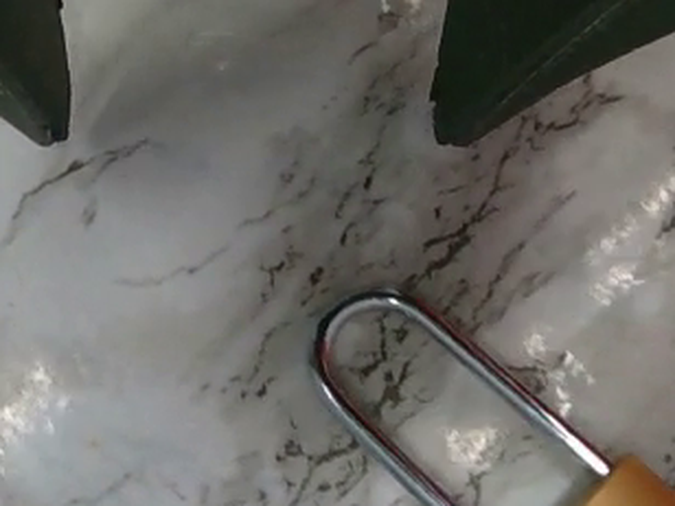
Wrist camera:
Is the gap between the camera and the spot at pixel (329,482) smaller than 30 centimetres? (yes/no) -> Yes.
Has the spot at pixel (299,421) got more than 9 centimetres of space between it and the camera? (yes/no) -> Yes.
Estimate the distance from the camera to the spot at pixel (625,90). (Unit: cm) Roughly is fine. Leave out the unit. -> 16
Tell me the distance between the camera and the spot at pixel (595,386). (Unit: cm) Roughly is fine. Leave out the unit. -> 15
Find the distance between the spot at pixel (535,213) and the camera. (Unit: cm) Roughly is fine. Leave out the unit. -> 15
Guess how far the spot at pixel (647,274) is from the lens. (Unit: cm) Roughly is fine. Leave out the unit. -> 15
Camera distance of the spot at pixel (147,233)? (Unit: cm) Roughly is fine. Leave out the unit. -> 15
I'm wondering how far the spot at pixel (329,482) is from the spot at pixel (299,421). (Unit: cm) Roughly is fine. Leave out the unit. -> 1
